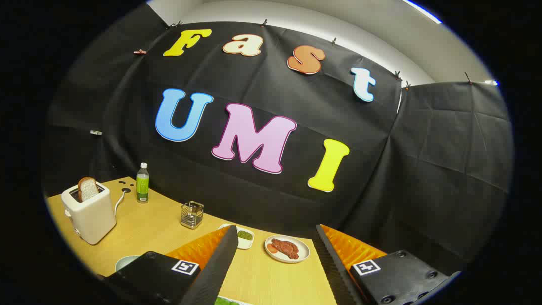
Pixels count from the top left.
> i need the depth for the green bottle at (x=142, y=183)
54.6 cm
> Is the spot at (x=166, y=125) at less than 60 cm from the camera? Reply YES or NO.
NO
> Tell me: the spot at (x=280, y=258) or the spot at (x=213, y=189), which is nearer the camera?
the spot at (x=280, y=258)
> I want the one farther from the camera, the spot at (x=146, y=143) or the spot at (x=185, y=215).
the spot at (x=146, y=143)
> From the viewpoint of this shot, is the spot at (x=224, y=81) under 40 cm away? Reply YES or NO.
NO
